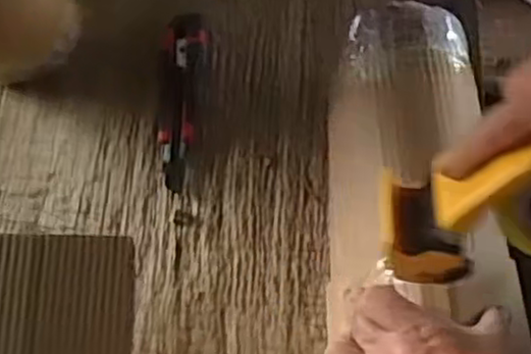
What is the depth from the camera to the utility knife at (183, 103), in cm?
69.0
